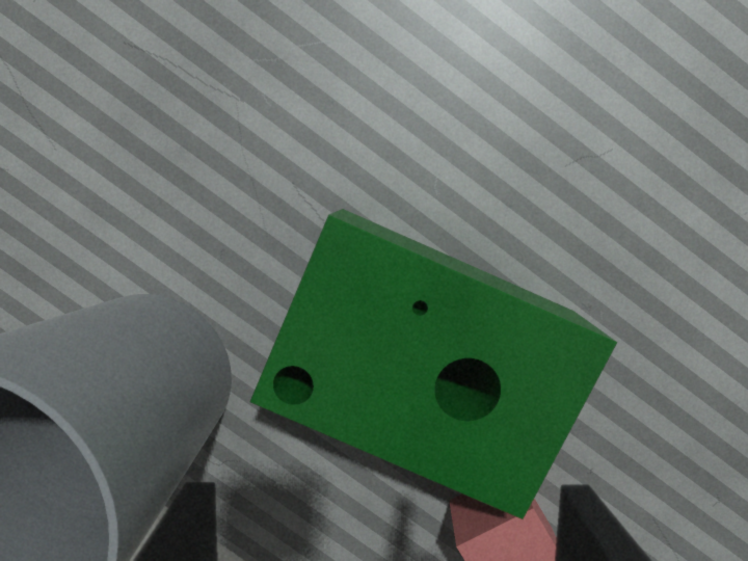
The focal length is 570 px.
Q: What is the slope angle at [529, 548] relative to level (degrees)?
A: 0 deg
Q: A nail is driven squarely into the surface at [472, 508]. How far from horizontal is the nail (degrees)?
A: 0 deg
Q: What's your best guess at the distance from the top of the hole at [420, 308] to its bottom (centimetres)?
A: 1 cm
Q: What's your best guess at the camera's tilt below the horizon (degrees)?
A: 80 deg
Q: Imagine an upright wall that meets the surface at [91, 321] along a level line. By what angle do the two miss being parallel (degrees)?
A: 3 deg
